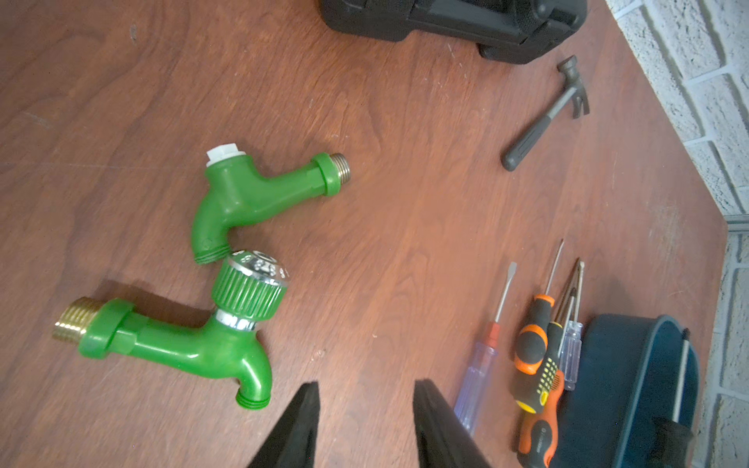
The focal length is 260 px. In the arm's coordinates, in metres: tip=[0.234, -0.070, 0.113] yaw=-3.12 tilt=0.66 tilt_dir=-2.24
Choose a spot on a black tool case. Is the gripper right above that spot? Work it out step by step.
Black tool case: pixel (516, 30)
Where the gripper would land: (306, 313)
Offset right in the image ≈ 0.168 m
Offset up in the image ≈ 0.216 m
Image right, in the arm's axes = (cos(yaw), sin(yaw)) = (cos(-3.12), sin(-3.12)) = (-1.000, -0.022)
Image up, in the arm's axes = (-sin(yaw), cos(yaw)) = (0.022, -1.000)
Move = offset right * image right + offset up * image up = 0.168 * (-1.000, -0.022) + 0.216 * (0.022, -1.000) = (-0.163, -0.220) m
New position = tip + move = (0.234, -0.070) + (-0.163, -0.220) = (0.071, -0.290) m
Distance to move = sqrt((-0.163)^2 + (-0.220)^2) = 0.274 m
Lined up (within 0.02 m)? 0.274 >= 0.02, so no
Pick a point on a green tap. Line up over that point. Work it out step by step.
Green tap: pixel (245, 199)
Where the gripper would land: (306, 313)
Offset right in the image ≈ -0.039 m
Offset up in the image ≈ 0.073 m
Image right, in the arm's axes = (cos(yaw), sin(yaw)) = (cos(-3.12), sin(-3.12)) = (-1.000, -0.022)
Image up, in the arm's axes = (-sin(yaw), cos(yaw)) = (0.022, -1.000)
Move = offset right * image right + offset up * image up = -0.039 * (-1.000, -0.022) + 0.073 * (0.022, -1.000) = (0.041, -0.072) m
New position = tip + move = (0.234, -0.070) + (0.041, -0.072) = (0.275, -0.142) m
Distance to move = sqrt(0.041^2 + (-0.072)^2) = 0.083 m
Lined up to begin with (within 0.02 m)? 0.083 >= 0.02, so no
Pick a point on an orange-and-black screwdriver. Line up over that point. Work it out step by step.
Orange-and-black screwdriver: pixel (531, 343)
Where the gripper would land: (306, 313)
Offset right in the image ≈ 0.228 m
Offset up in the image ≈ -0.051 m
Image right, in the arm's axes = (cos(yaw), sin(yaw)) = (cos(-3.12), sin(-3.12)) = (-1.000, -0.022)
Image up, in the arm's axes = (-sin(yaw), cos(yaw)) = (0.022, -1.000)
Move = offset right * image right + offset up * image up = 0.228 * (-1.000, -0.022) + (-0.051) * (0.022, -1.000) = (-0.229, 0.046) m
New position = tip + move = (0.234, -0.070) + (-0.229, 0.046) = (0.005, -0.024) m
Distance to move = sqrt((-0.229)^2 + 0.046^2) = 0.234 m
Lined up to begin with (within 0.02 m)? 0.234 >= 0.02, so no
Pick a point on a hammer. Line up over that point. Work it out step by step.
Hammer: pixel (573, 93)
Where the gripper would land: (306, 313)
Offset right in the image ≈ 0.321 m
Offset up in the image ≈ 0.216 m
Image right, in the arm's axes = (cos(yaw), sin(yaw)) = (cos(-3.12), sin(-3.12)) = (-1.000, -0.022)
Image up, in the arm's axes = (-sin(yaw), cos(yaw)) = (0.022, -1.000)
Move = offset right * image right + offset up * image up = 0.321 * (-1.000, -0.022) + 0.216 * (0.022, -1.000) = (-0.316, -0.223) m
New position = tip + move = (0.234, -0.070) + (-0.316, -0.223) = (-0.082, -0.293) m
Distance to move = sqrt((-0.316)^2 + (-0.223)^2) = 0.387 m
Lined up to begin with (within 0.02 m)? 0.387 >= 0.02, so no
